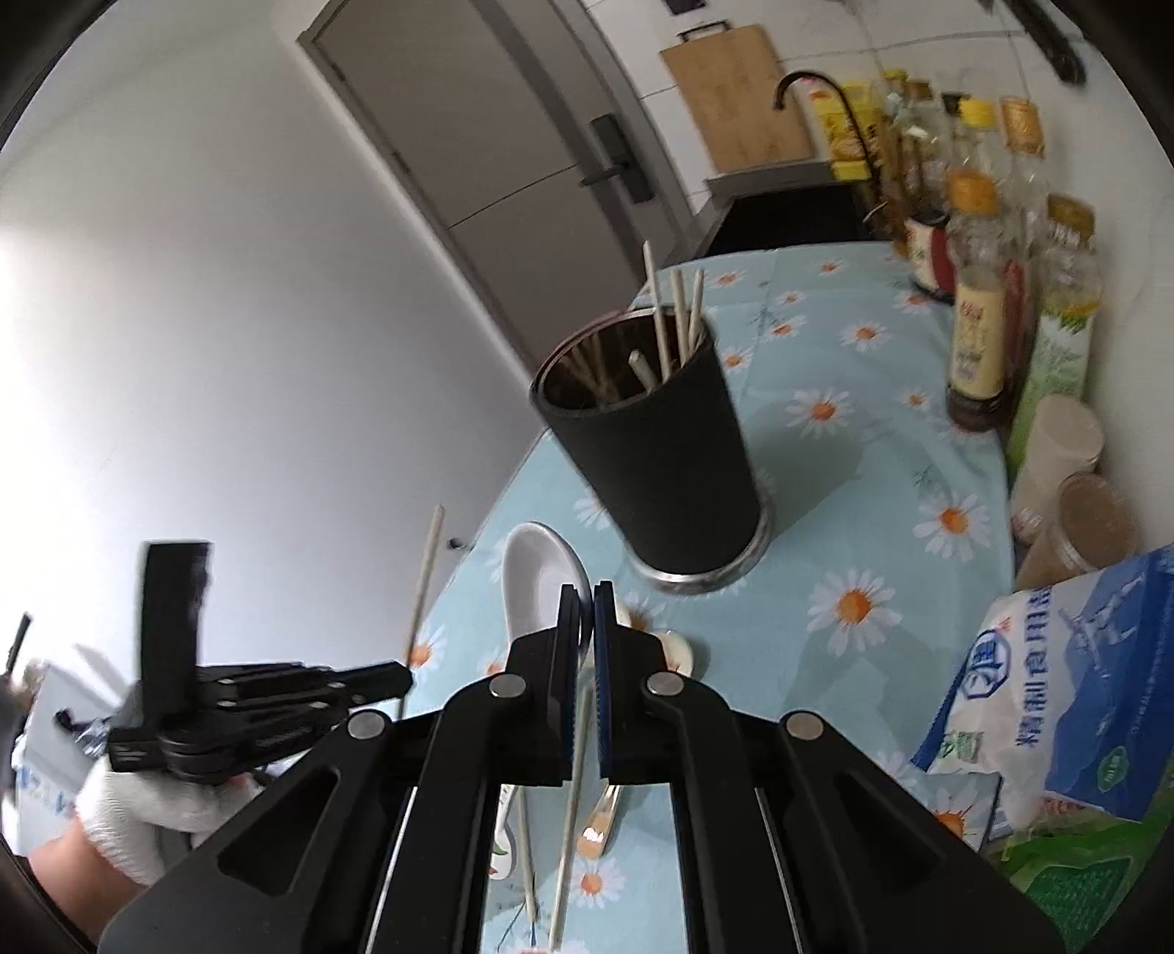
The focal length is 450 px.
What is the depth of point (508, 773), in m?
0.068
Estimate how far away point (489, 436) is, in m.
1.839
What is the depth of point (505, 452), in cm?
192.8
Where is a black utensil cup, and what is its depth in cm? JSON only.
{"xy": [662, 459], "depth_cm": 22.8}
